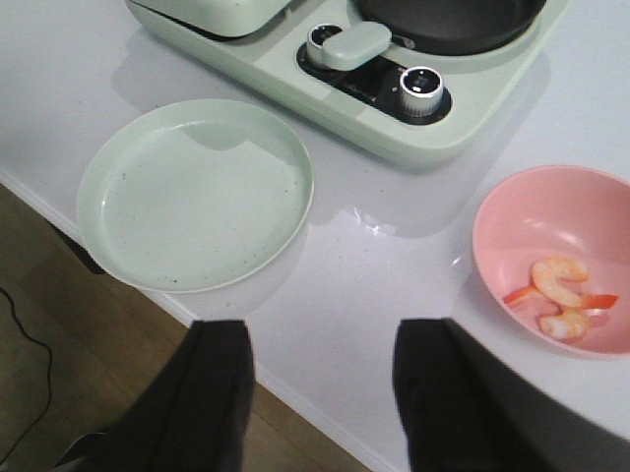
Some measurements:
Prompt: Which half of the picture would contain the shrimp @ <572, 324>, right or left, after a flip that keeps the left and right edges where they are?
A: left B: right
Response: B: right

Prompt: To slip past the shrimp without contact, should the gripper travel along the left or right part of the frame?
A: right B: left
Response: B: left

Prompt: If you faced the camera, which of your ears, right or left, would be farther from the pink bowl @ <549, 210>?
A: left B: right
Response: B: right

